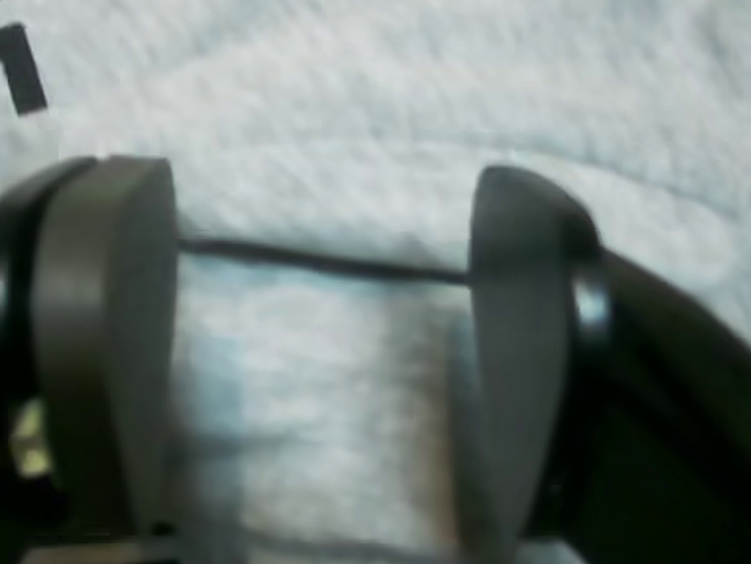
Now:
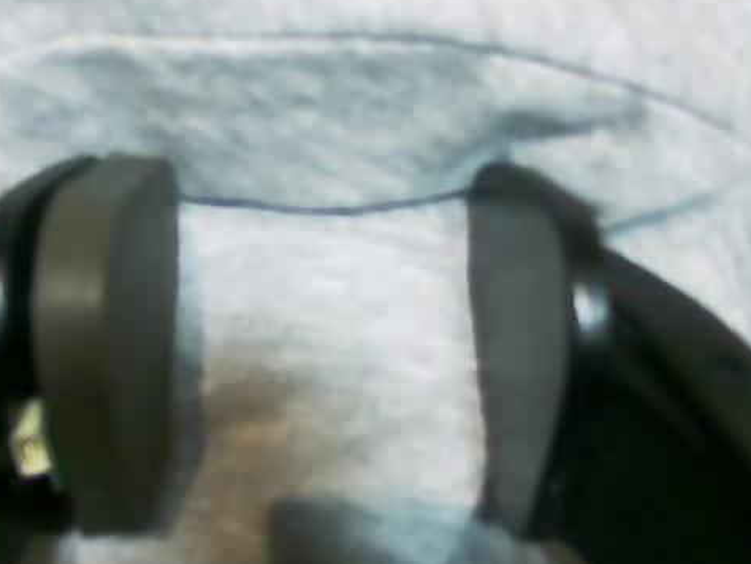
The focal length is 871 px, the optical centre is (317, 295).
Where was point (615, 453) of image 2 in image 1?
on the gripper
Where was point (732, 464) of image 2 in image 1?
on the gripper
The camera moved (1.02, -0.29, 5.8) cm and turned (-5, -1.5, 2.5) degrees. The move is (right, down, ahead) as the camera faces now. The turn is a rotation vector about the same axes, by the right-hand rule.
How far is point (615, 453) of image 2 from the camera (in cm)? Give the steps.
Match in image 1: it moves with the camera, so can't triangulate
Estimated depth ≈ 8.5 cm
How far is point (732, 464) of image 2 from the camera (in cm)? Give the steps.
Match in image 1: it moves with the camera, so can't triangulate
Estimated depth ≈ 6.8 cm
